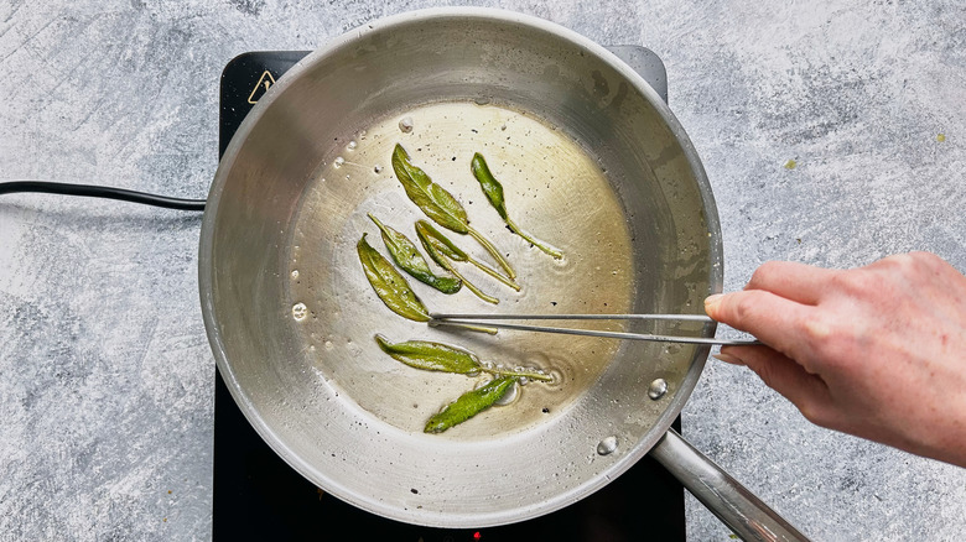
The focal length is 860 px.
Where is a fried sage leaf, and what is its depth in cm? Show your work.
Pixel: (452, 360)
Endpoints: (377, 343), (552, 379)
Span in pixels = √((552 − 377)² + (379 − 343)²) = 179 px
True span ≈ 10.1 cm
Depth = focal length × true span / span in pixels = 860 × 10.1 / 179 = 48.5 cm
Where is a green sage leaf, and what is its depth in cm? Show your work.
Pixel: (440, 204)
Endpoints: (391, 159), (515, 277)
Span in pixels = √((515 − 391)² + (277 − 159)²) = 171 px
True span ≈ 9.9 cm
Depth = focal length × true span / span in pixels = 860 × 9.9 / 171 = 49.8 cm
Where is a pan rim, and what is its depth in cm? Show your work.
Pixel: (250, 126)
Endpoints: (243, 412), (663, 100)
Span in pixels = √((663 − 243)² + (412 − 100)²) = 523 px
True span ≈ 25.8 cm
Depth = focal length × true span / span in pixels = 860 × 25.8 / 523 = 42.4 cm
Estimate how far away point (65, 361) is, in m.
0.507
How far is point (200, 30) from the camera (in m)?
0.527
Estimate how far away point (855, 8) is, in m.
0.545
